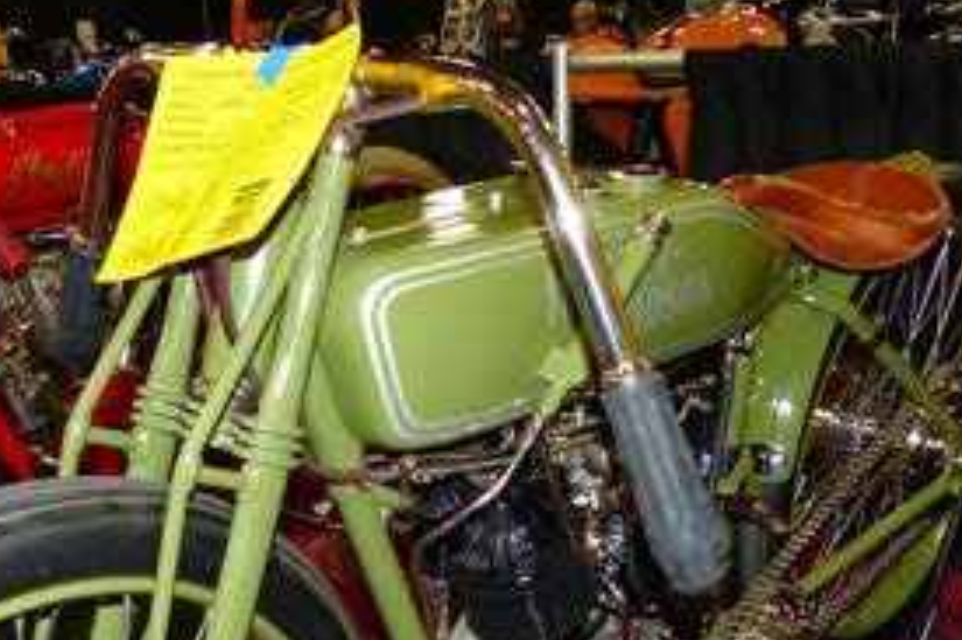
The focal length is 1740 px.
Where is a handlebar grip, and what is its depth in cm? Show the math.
Location: (666, 484)
Endpoints: (627, 382), (704, 592)
Apparent span = sqrt((704 - 627)**2 + (592 - 382)**2) = 224 px
Actual span ~ 20.4 cm
Distance = focal length * actual span / apparent span = 1740 * 20.4 / 224 = 158.5 cm
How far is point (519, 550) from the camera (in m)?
1.971
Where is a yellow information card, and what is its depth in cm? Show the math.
Location: (225, 148)
Endpoints: (103, 278), (351, 26)
Apparent span = sqrt((351 - 103)**2 + (278 - 26)**2) = 354 px
Actual span ~ 30.4 cm
Distance = focal length * actual span / apparent span = 1740 * 30.4 / 354 = 149.4 cm
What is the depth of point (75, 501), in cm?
154.0
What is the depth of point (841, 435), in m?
2.376
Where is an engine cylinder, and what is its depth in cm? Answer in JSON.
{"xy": [512, 571], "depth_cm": 196.8}
